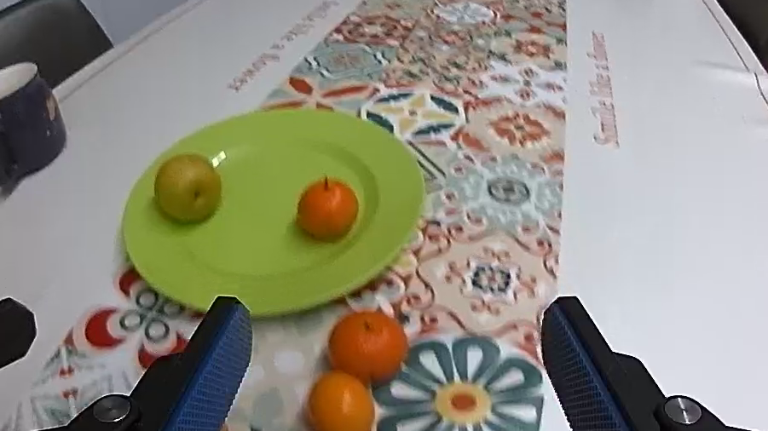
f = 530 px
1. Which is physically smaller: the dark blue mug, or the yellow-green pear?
The yellow-green pear
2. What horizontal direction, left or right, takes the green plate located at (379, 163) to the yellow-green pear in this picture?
Left
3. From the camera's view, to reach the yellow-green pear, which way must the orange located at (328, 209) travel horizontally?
Left
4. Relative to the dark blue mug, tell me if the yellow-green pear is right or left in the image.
Right
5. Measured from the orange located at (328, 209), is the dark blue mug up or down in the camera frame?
Up
